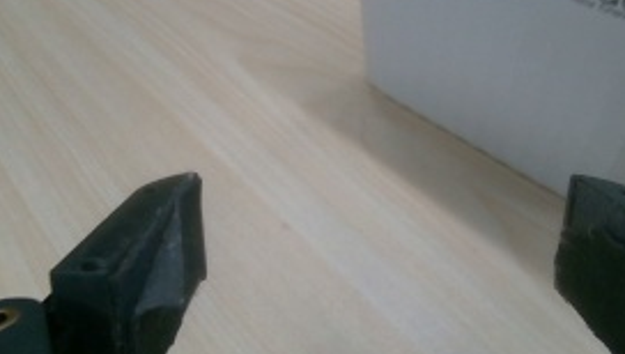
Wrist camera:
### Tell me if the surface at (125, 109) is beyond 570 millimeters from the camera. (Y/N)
N

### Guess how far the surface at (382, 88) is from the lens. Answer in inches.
about 9.8 inches

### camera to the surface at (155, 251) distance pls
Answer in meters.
about 0.078 meters

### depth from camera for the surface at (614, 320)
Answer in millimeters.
about 80 millimeters

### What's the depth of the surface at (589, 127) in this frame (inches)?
about 6.8 inches

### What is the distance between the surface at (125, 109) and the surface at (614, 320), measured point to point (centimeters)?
about 25.0 centimeters

